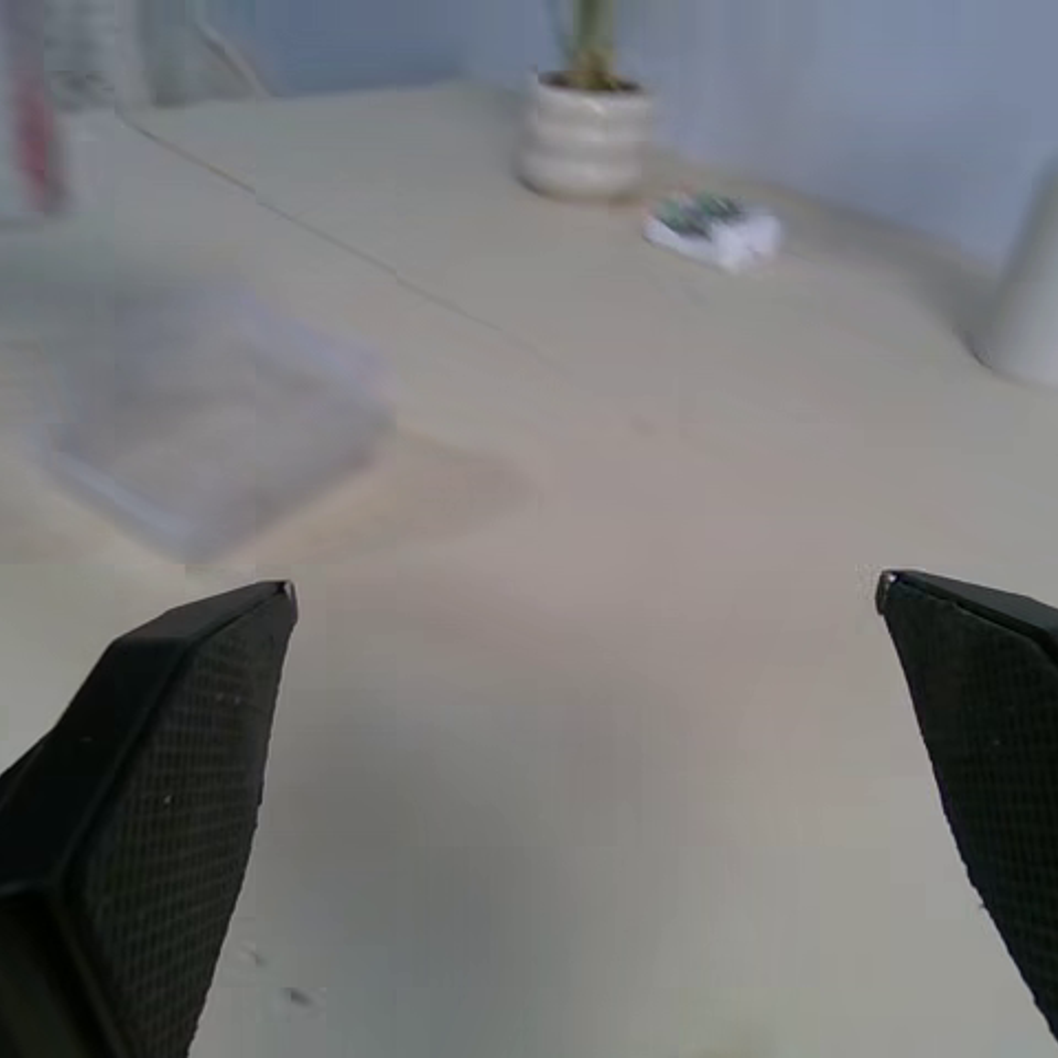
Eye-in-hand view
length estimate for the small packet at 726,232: 9.3 cm
